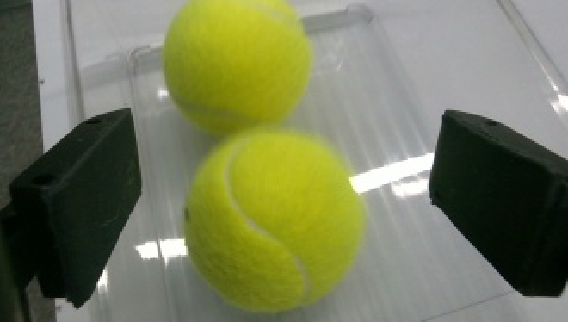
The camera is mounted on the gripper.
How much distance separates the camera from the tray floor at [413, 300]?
16.9 cm
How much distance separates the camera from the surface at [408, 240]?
17.9 cm
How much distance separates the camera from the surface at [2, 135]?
89.4 cm
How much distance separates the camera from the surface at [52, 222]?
6.6 cm
